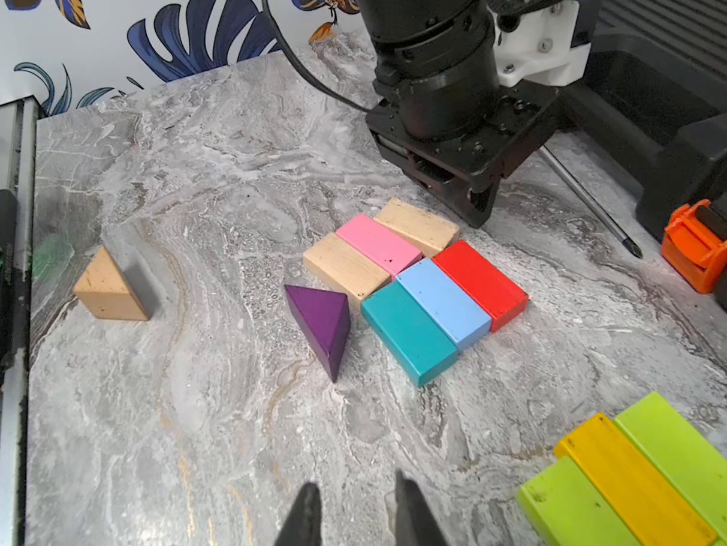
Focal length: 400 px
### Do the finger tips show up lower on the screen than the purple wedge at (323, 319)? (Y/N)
Y

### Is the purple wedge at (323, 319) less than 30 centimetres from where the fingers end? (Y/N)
Y

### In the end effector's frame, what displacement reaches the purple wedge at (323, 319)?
left 2.4 centimetres, down 3.7 centimetres and forward 13.5 centimetres

